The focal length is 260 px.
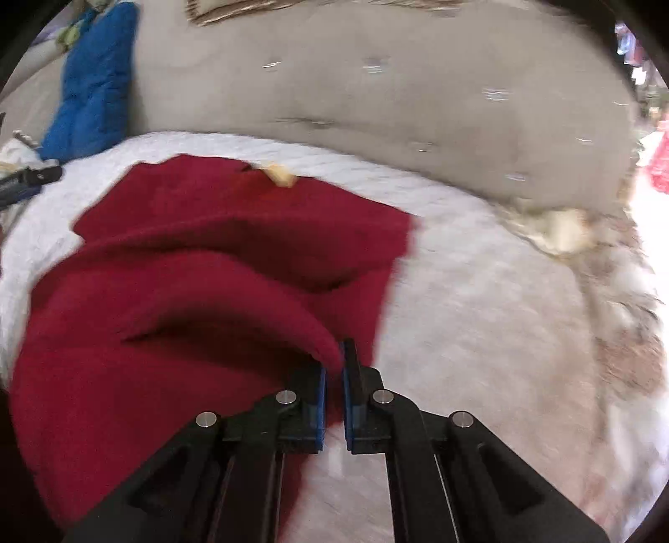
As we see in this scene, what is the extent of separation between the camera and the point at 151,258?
0.537ft

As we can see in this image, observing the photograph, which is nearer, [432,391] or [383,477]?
[383,477]

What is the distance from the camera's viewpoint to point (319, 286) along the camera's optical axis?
174 millimetres

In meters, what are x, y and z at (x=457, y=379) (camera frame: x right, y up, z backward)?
(0.089, -0.071, -0.163)

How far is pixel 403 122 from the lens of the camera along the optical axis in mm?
284

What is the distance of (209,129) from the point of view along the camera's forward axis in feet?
1.254

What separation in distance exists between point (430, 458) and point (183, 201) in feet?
0.912

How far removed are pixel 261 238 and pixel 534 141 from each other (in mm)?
355

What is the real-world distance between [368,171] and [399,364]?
9.74 inches

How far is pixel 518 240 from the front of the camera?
26.6 cm

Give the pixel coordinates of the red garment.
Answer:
(200, 292)

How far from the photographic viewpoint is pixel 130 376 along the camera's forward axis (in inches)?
4.64

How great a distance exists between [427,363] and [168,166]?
14.38 inches

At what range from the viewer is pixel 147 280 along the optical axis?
154mm

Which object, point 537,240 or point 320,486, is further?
point 537,240

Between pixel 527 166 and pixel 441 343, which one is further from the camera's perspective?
pixel 527 166

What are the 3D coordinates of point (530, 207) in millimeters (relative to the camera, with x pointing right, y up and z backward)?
(301, 113, -301)

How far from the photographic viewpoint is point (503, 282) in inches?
8.65
